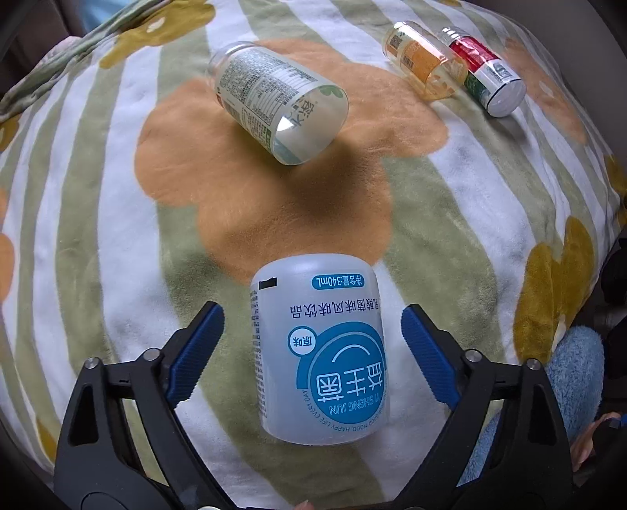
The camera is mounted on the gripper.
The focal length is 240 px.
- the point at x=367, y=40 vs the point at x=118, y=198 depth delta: 0.070 m
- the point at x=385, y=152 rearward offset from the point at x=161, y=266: 0.029 m
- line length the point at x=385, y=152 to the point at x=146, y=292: 0.197 m
